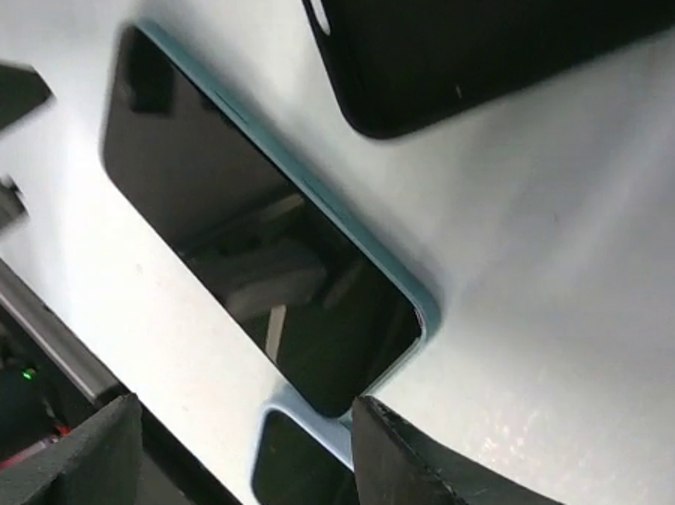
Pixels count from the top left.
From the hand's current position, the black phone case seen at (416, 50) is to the right.
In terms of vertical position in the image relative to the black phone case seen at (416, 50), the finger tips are further down.
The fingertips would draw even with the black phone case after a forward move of 5.1cm.
